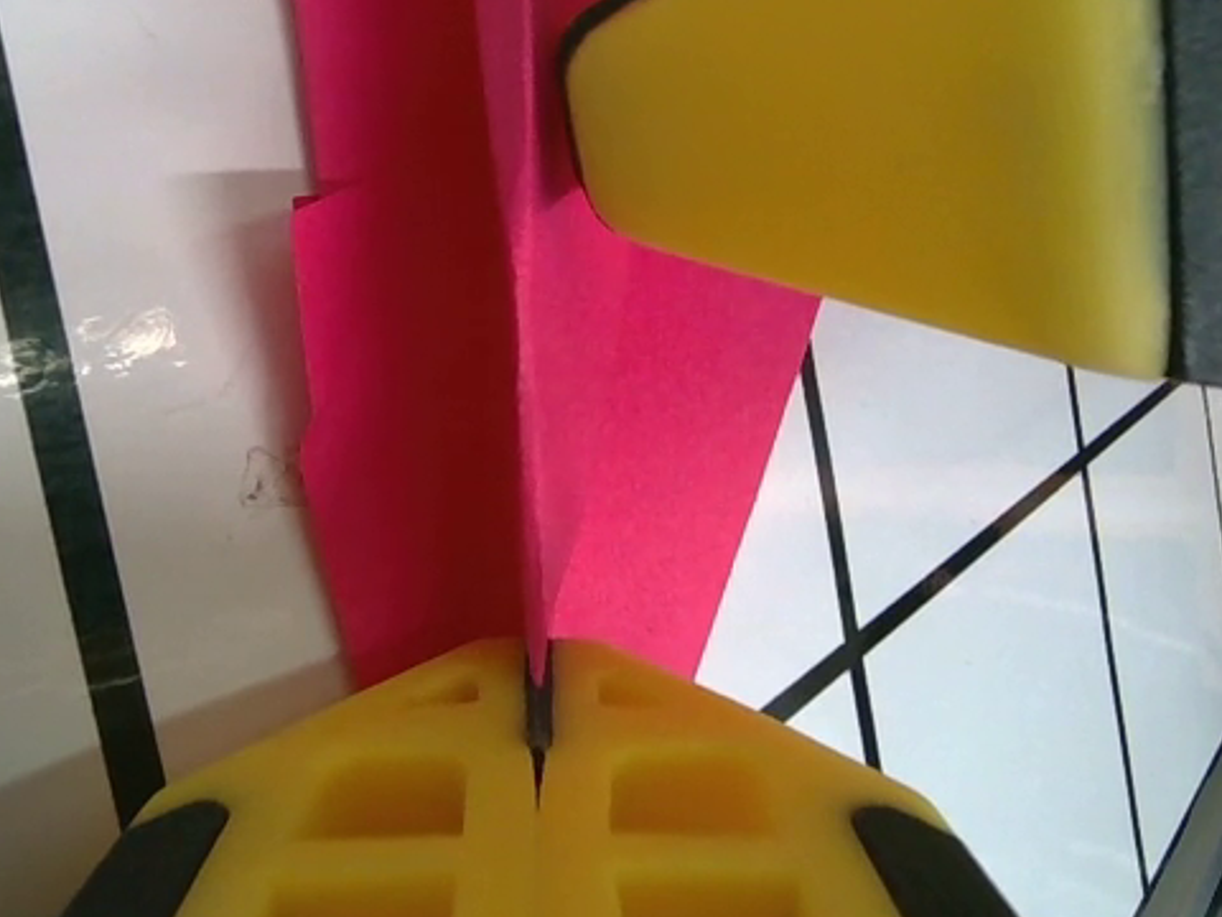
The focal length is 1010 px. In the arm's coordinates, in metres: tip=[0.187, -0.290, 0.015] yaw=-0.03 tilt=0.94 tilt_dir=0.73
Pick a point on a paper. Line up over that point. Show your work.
Paper: at (548, 401)
Spot straight below the gripper: (485, 678)
Error right in the image ≈ 0.003 m
Error up in the image ≈ 0.027 m
Image right, in the arm's axes = (cos(yaw), sin(yaw)) = (cos(-0.03), sin(-0.03)) = (1.000, -0.030)
Image up, in the arm's axes = (-sin(yaw), cos(yaw)) = (0.030, 1.000)
Move = error right × image right + error up × image up = 0.003 × (1.000, -0.030) + 0.027 × (0.030, 1.000) = (0.004, 0.027) m
New position = tip + move = (0.187, -0.290) + (0.004, 0.027) = (0.191, -0.263) m
Distance to move = √(0.004² + 0.027²) = 0.027 m
Lined up to begin with (within 0.02 m)? 0.027 ≥ 0.02, so no
